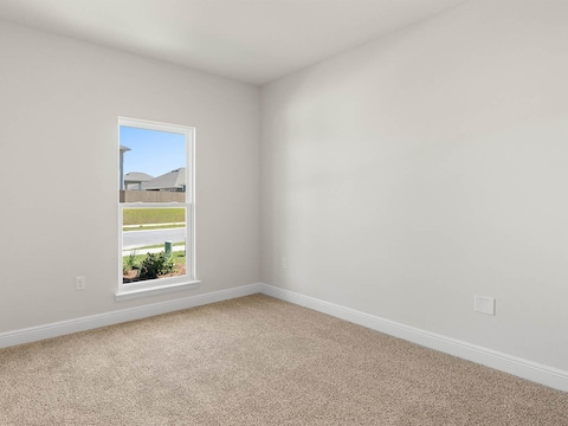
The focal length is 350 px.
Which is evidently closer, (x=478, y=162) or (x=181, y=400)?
(x=181, y=400)

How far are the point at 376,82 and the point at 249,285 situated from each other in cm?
262

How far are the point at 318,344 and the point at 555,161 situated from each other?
200 cm

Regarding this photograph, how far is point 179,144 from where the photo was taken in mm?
3759

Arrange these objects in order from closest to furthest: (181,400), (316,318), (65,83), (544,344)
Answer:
1. (181,400)
2. (544,344)
3. (65,83)
4. (316,318)

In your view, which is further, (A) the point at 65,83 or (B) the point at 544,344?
(A) the point at 65,83

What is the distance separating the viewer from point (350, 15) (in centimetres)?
281

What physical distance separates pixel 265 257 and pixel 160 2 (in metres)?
2.88

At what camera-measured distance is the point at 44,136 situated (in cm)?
275

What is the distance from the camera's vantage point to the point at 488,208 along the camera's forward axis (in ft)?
8.61

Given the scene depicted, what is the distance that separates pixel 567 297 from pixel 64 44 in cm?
411

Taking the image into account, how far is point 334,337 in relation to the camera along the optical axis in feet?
9.93

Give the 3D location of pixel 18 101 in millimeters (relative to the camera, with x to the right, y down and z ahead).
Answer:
(-2127, -896, 2618)

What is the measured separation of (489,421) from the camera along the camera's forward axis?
6.38 feet

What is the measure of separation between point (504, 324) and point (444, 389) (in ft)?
2.25

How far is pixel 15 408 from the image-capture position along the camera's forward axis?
1.80 metres

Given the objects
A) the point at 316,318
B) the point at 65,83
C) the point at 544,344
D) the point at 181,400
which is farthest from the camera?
the point at 316,318

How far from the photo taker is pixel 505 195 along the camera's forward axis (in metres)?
2.54

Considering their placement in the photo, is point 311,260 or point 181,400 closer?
point 181,400

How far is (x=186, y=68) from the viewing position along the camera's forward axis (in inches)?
144

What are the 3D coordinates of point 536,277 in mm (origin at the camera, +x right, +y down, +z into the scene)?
(1585, 409, 2436)

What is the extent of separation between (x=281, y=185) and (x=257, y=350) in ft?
6.61

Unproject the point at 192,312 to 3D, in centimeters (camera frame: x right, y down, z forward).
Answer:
(-95, 103, 355)
